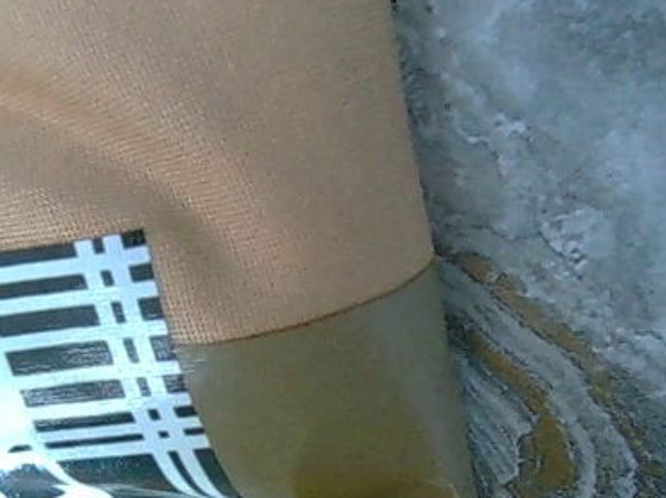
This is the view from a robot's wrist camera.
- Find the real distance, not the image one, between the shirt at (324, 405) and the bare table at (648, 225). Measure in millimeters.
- approximately 38 millimeters
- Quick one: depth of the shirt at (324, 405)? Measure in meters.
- approximately 0.076 meters
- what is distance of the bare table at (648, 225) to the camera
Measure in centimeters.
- approximately 6.9 centimeters
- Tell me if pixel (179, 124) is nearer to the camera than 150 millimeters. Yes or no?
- yes
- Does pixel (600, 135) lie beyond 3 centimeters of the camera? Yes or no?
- yes
